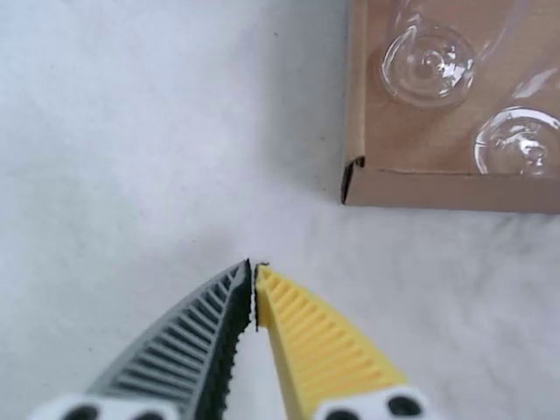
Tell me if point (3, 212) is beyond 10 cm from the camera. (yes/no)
Yes.
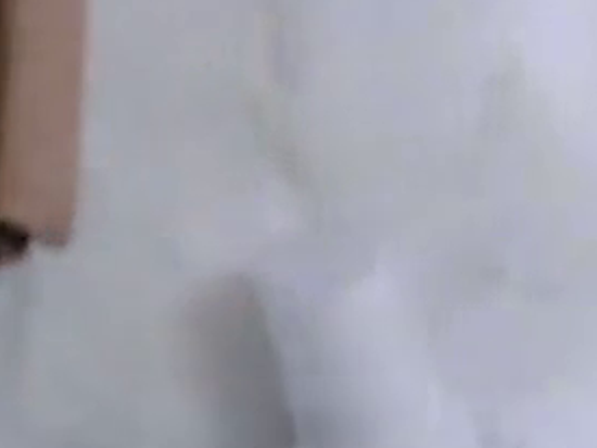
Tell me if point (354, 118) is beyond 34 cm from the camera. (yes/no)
No.
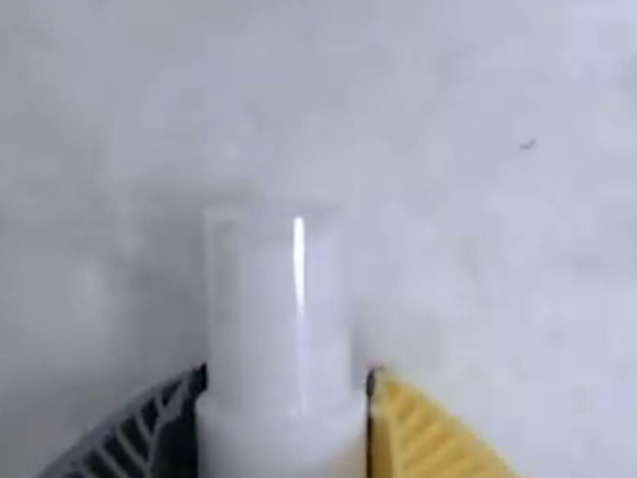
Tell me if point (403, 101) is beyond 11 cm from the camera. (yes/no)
Yes.
